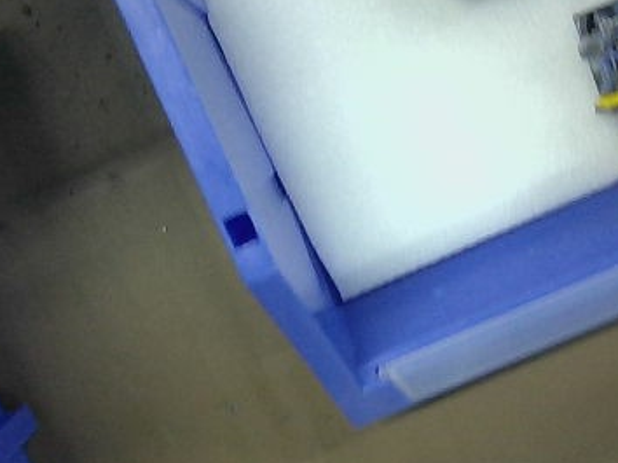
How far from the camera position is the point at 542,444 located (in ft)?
1.30

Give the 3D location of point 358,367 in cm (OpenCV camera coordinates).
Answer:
(2.1, 5.7, 33.6)

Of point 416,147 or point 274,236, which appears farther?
point 416,147

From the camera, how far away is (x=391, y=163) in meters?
0.37

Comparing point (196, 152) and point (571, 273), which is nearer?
point (196, 152)

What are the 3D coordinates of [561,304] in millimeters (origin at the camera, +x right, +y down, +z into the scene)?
(104, 30, 331)

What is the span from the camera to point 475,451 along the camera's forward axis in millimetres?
398

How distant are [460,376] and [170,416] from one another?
14.7 cm

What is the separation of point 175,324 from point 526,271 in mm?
167

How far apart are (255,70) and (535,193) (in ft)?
0.46

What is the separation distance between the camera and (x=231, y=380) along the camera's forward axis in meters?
0.40

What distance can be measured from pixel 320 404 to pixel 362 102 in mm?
148

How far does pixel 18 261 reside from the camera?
0.39 meters

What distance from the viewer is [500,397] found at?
394mm

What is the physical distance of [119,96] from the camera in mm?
376

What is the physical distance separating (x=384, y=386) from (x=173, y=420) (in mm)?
121

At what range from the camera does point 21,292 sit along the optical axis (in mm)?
392

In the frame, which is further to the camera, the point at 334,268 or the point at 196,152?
the point at 334,268

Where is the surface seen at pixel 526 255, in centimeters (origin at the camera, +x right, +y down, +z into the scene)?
(9.6, 1.1, 35.6)

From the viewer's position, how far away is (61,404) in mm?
400

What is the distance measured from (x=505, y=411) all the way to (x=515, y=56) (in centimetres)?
17.0
